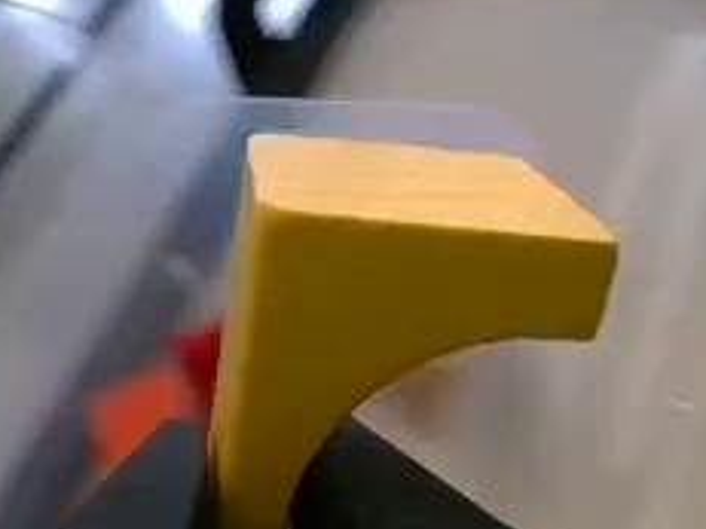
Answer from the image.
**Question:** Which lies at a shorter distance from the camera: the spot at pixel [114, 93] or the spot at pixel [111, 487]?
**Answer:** The spot at pixel [111, 487]

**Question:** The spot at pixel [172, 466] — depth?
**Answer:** Approx. 86 millimeters

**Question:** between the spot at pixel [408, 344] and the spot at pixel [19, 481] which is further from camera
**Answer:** The spot at pixel [19, 481]

